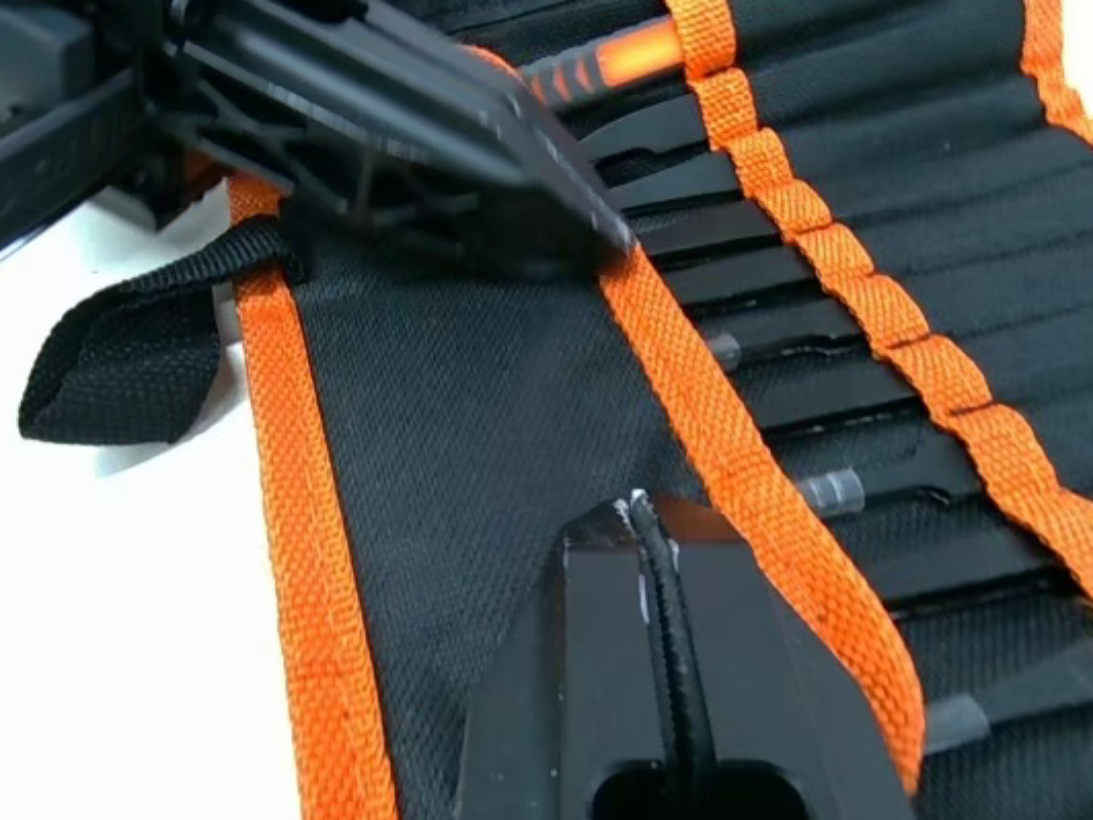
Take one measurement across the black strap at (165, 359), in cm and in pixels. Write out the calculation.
Actual size ≈ 2.3 cm
Edges: (127, 281), (194, 417)
Size in the image = √((194 - 127)² + (417 - 281)²) = 152 px
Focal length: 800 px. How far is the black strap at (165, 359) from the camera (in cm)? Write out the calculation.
Distance = focal length · actual size / size in the image = 800 · 2.3 / 152 = 12.1 cm
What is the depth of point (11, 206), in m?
0.106
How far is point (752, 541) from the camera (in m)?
0.100
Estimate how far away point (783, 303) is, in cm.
13.1
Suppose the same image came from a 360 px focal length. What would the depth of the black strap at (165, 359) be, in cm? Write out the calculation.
Distance = focal length · actual size / size in the image = 360 · 2.3 / 152 = 5.4 cm
